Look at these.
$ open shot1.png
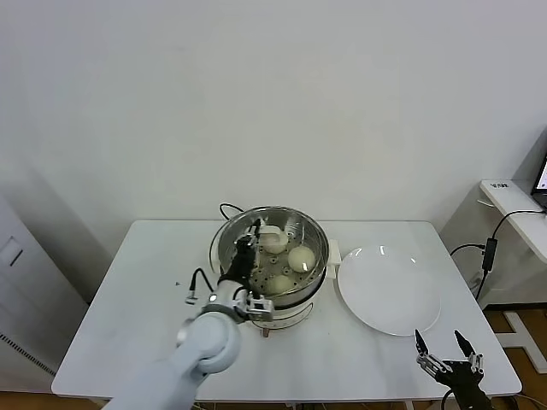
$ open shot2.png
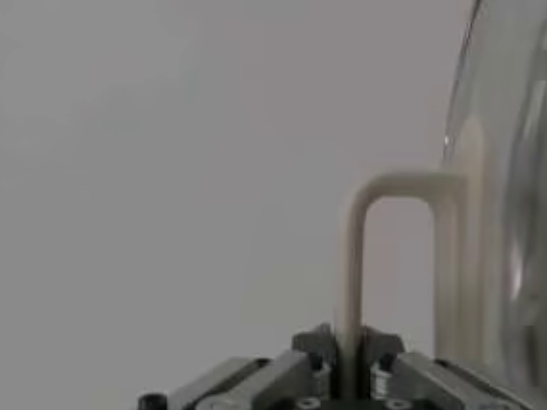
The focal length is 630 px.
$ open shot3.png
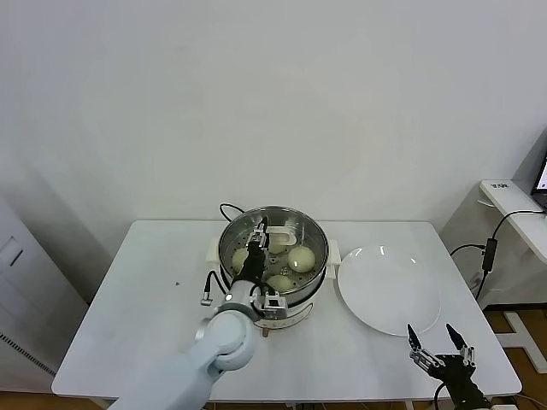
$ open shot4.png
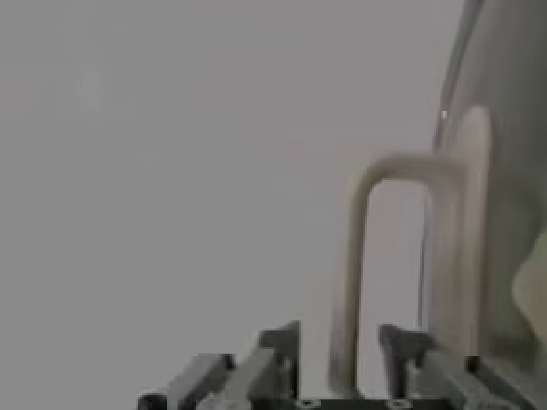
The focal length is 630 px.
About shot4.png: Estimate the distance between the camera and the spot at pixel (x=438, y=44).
About 0.500 m.
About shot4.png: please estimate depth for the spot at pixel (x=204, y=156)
About 0.489 m.
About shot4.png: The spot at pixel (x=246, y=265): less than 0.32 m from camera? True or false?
False.
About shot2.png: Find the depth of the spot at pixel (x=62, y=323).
About 0.510 m.
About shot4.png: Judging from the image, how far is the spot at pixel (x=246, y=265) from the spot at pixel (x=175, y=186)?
About 0.081 m.
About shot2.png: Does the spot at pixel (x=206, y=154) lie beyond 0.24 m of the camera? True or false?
True.
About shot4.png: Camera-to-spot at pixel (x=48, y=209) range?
About 0.484 m.
